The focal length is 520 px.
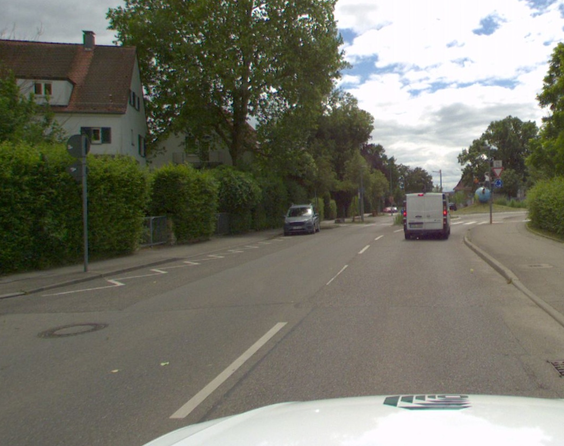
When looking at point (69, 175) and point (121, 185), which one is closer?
point (69, 175)

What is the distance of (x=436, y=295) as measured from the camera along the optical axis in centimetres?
821

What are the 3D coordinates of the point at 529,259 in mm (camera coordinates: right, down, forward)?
(5780, 886, 11217)

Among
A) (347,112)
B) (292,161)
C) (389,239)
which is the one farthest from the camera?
(347,112)

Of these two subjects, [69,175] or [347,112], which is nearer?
[69,175]

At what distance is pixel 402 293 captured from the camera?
8.59 metres

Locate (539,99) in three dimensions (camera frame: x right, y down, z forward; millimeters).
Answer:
(12870, -6116, 23642)

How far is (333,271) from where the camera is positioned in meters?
11.9

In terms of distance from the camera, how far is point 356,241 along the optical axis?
2118cm

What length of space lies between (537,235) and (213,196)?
14697mm

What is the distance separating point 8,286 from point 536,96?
22.3 metres

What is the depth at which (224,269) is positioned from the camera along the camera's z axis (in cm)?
1417

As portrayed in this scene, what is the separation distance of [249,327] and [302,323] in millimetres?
661

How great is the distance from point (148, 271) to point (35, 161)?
3.82 metres

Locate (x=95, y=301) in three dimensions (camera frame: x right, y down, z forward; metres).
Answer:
(-3.06, 1.33, 10.37)

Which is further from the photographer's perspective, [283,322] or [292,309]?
[292,309]

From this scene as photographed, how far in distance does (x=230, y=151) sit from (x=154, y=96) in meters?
9.42

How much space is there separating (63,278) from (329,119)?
192 ft

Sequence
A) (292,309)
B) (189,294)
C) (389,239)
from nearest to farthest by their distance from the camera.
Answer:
(292,309) → (189,294) → (389,239)

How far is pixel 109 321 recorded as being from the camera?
27.7 ft

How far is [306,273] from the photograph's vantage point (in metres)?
11.8

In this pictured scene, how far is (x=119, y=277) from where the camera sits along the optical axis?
14.4 m

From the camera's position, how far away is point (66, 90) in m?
33.3
